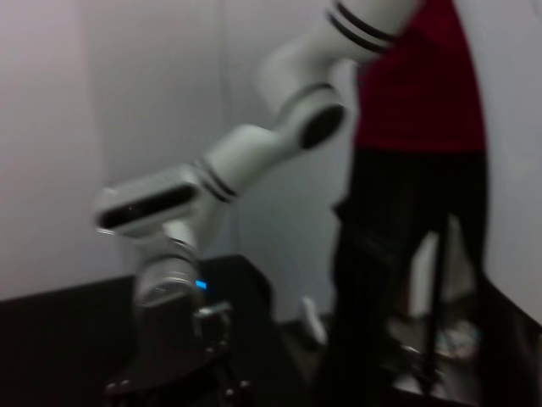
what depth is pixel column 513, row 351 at 1.020 m
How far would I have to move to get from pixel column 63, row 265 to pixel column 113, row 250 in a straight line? 0.082 m
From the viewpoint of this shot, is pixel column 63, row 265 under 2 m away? Yes
